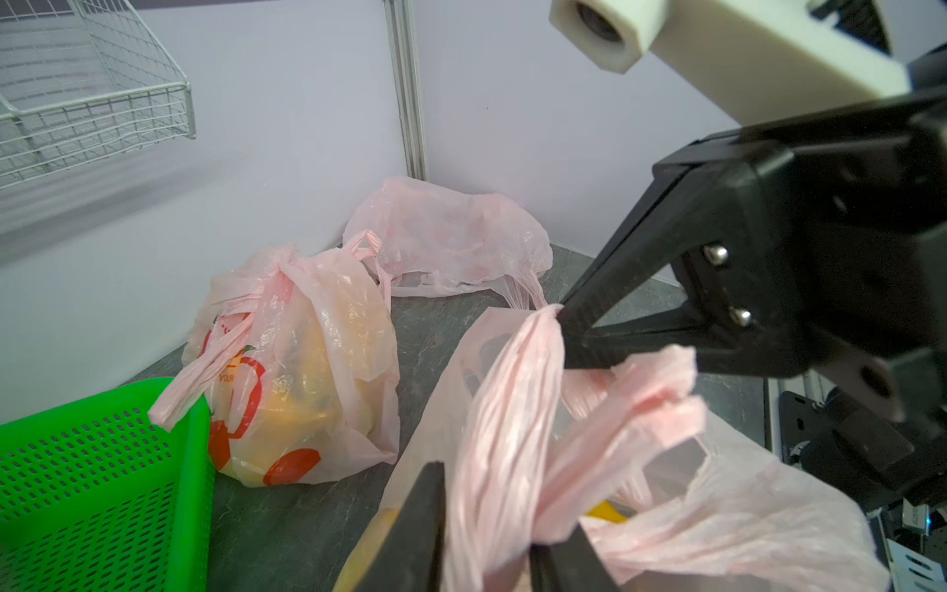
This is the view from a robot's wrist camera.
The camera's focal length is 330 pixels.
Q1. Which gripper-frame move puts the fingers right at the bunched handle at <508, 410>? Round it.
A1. The move is 1 centimetre right, 3 centimetres up and 0 centimetres back.

